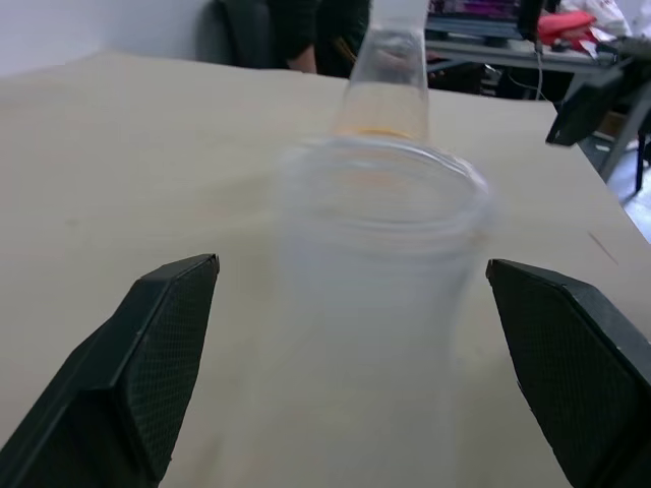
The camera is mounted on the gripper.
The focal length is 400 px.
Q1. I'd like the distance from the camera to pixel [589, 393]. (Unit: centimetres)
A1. 6.4 cm

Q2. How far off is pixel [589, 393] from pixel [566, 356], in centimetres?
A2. 0.7 cm

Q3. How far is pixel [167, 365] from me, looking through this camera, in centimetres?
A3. 6.9 cm

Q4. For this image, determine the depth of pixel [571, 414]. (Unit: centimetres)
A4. 6.8 cm

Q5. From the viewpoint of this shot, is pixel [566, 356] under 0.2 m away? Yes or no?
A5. yes

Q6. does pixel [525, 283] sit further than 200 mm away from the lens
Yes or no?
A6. no

